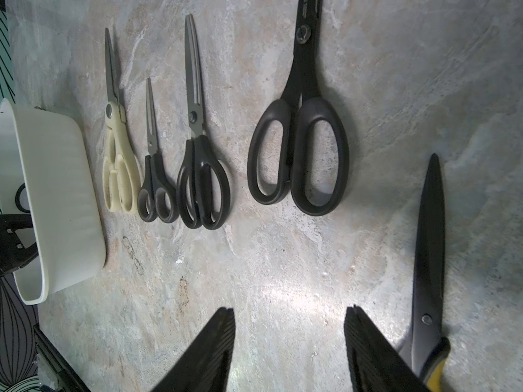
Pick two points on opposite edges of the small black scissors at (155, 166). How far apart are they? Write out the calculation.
Real span ≈ 12.4 cm
Edge pixels: (151, 86), (158, 216)
Span in the image = √((158 − 151)² + (216 − 86)²) = 130 px
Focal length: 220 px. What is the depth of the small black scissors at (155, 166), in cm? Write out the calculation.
Depth = focal length × real span / span in the image = 220 × 12.4 / 130 = 21.0 cm
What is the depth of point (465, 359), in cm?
11.0
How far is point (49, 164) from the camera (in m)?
0.27
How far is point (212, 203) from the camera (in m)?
0.19
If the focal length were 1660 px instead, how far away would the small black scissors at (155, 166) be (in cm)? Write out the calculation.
Depth = focal length × real span / span in the image = 1660 × 12.4 / 130 = 158.3 cm
